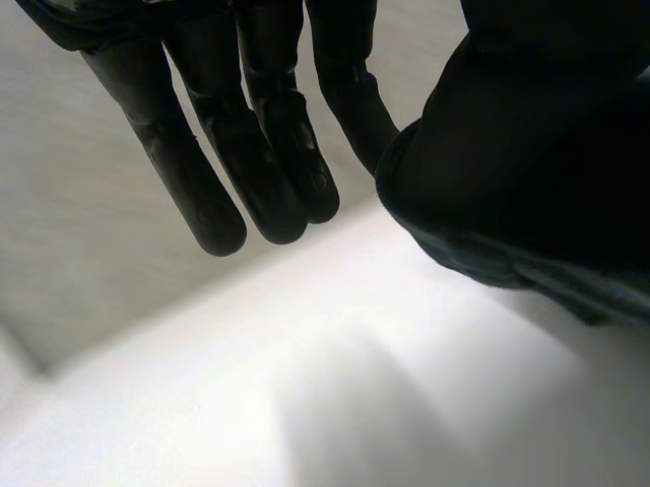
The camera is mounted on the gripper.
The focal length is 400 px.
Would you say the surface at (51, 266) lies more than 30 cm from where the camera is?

Yes.

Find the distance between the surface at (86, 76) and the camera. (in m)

Along the camera's viewing axis, the surface at (86, 76) is 0.562 m out.

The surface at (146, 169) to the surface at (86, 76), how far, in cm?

The straight-line distance between the surface at (146, 169) and the surface at (86, 76) is 14.8 cm.

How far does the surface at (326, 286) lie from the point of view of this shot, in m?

The estimated depth of the surface at (326, 286) from the camera is 0.461 m.

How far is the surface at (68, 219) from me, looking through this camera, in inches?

Seen from the camera, the surface at (68, 219) lies at a depth of 23.5 in.

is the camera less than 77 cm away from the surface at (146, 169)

Yes.

